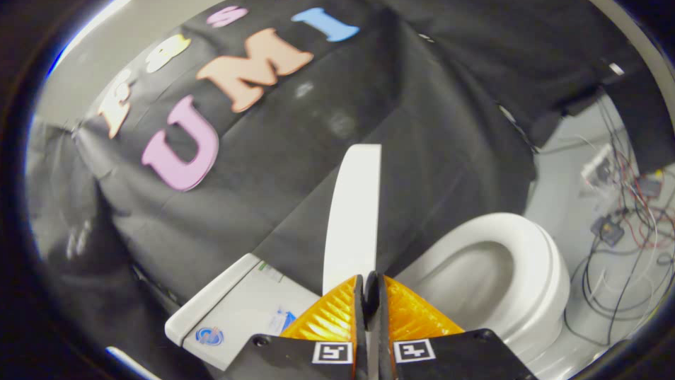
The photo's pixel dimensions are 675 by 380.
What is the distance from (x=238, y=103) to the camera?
2.101ft

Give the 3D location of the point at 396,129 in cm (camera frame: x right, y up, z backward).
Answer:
(18.5, 22.5, -70.1)

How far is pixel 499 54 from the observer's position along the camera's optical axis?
59.2 centimetres

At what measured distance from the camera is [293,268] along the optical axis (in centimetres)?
64.1

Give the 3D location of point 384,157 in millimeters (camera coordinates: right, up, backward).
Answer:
(142, 114, -690)

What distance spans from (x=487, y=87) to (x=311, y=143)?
0.788 meters

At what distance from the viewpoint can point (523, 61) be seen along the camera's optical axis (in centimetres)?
53.8

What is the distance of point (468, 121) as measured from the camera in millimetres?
730

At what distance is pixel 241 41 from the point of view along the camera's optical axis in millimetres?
623

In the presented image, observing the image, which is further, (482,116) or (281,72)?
(482,116)

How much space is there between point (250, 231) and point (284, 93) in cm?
48.9

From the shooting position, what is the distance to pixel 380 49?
70.0 cm

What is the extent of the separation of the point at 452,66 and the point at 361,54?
390 millimetres

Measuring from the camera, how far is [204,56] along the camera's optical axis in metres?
0.611

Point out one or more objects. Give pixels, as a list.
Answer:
- white toilet lid [352, 207]
- white tank [230, 313]
- uncovered white seat ring [546, 257]
- bowl [478, 271]

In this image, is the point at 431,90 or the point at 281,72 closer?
the point at 281,72

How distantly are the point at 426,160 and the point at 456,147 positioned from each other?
14.2 centimetres
